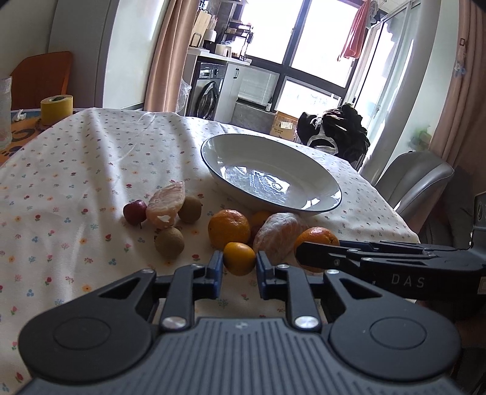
Operator: How wide is the small brown round fruit at (169, 242) from the gripper's point of view? I need it in centimetres. Tell me briefly.
Robot: Maybe 2.4 cm.
Operator: I'd like the distance from the camera to the peeled pink pomelo segment at (166, 202). I need it in centimetres. Tell me briefly.
Robot: Approximately 19.3 cm.
